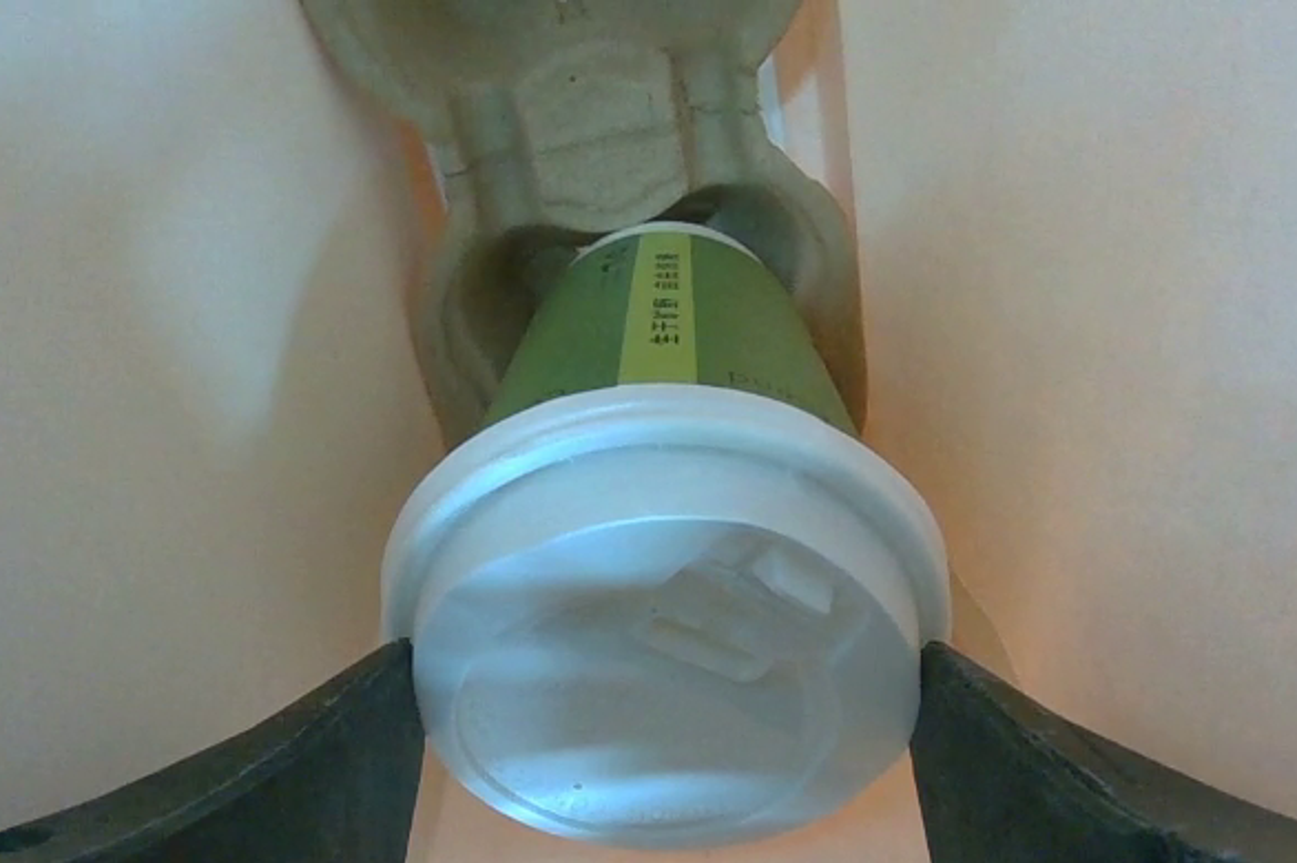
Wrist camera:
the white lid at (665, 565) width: 8.0 cm.
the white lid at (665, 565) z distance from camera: 12.1 cm.
